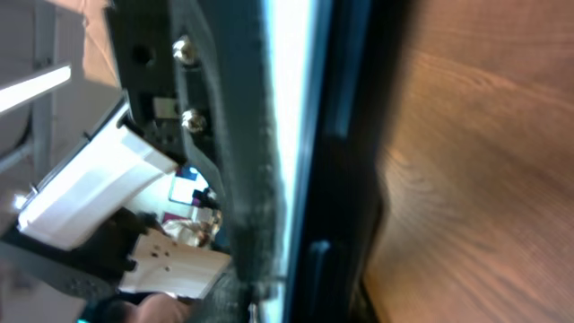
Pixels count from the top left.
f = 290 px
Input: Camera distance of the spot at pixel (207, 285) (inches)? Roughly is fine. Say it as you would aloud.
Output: fifteen inches
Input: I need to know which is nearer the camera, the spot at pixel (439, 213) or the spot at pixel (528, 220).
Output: the spot at pixel (528, 220)
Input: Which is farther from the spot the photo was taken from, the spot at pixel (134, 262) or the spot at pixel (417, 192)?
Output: the spot at pixel (417, 192)
